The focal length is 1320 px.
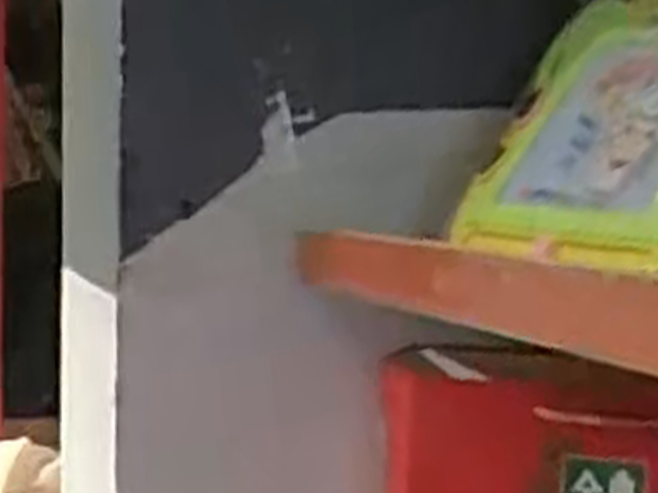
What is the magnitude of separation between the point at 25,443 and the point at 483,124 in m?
1.047

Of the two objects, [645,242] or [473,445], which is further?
[473,445]

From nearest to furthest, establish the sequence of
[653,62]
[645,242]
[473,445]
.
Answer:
[645,242] → [653,62] → [473,445]

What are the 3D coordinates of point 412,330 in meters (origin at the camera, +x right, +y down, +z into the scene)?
(0.067, 0.067, 1.064)

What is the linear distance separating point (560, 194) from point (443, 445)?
301 millimetres

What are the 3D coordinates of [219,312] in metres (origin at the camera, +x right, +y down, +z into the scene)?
(-0.092, 0.055, 1.099)

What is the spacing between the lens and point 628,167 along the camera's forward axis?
2.683 ft

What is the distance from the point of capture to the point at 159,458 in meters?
1.152

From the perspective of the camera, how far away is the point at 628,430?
1.000m

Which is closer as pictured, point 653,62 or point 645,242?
point 645,242

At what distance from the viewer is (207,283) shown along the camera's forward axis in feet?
3.575

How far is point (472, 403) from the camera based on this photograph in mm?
1060

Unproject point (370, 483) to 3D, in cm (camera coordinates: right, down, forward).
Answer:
(3.5, 20.1, 112.6)

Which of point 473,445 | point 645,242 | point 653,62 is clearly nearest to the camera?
point 645,242

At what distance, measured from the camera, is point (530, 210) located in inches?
35.02

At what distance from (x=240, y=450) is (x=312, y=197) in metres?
0.229

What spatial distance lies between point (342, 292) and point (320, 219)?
12.3cm

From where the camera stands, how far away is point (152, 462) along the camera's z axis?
1150 millimetres

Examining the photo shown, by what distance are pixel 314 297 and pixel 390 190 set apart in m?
0.147

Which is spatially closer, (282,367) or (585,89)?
(585,89)

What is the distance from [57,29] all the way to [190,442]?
59.07 inches

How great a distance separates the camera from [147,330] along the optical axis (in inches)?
43.41

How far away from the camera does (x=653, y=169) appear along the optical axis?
0.805 metres
